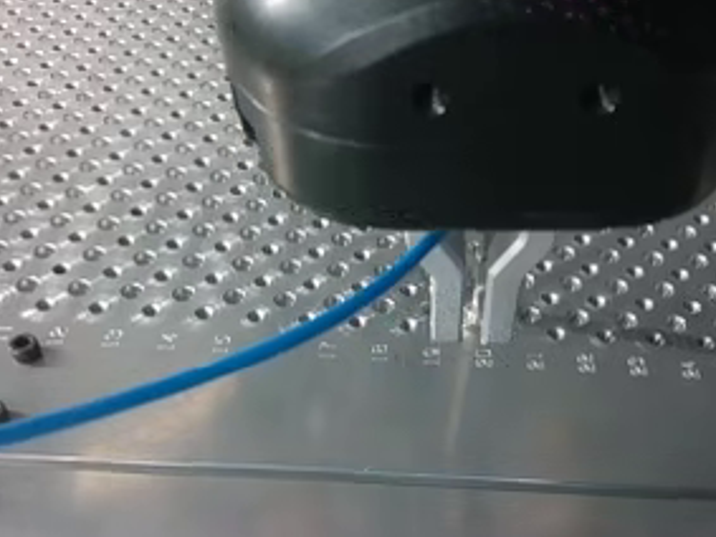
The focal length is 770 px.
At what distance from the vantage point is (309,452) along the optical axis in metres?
0.259

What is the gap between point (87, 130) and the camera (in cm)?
39.8

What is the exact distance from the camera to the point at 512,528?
0.783ft

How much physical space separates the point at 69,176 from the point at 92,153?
19 mm

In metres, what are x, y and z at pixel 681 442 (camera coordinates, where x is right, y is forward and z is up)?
(0.114, 0.264, -0.061)

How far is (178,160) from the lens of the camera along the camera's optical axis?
379mm

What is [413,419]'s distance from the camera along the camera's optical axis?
269mm

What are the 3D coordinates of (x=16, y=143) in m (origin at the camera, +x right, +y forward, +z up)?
(-0.163, 0.385, 0.060)

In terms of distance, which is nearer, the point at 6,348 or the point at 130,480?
the point at 130,480

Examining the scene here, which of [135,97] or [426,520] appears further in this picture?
[135,97]

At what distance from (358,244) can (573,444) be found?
12.8cm

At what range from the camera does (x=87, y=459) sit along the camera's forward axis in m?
0.255

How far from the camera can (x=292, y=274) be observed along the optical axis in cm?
32.3

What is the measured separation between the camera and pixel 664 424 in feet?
0.884

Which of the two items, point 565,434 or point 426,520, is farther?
point 565,434

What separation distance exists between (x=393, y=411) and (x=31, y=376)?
12.8 cm

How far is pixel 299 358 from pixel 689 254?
183 mm
